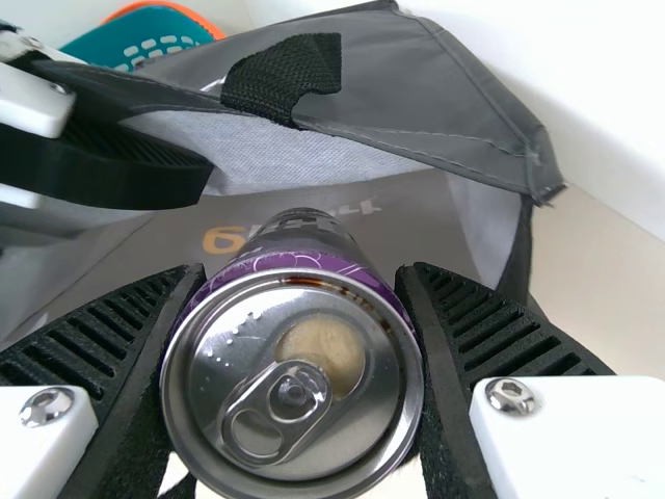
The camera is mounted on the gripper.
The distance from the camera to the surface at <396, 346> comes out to 85 millimeters.
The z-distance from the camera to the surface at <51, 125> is 138 millimeters.
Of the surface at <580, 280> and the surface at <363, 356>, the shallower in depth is the surface at <363, 356>.
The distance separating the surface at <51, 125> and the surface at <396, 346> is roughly 136 millimeters.
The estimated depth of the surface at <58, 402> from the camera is 63 millimeters.
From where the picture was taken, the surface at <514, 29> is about 338 millimeters away.
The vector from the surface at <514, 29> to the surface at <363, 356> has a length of 358 millimeters.
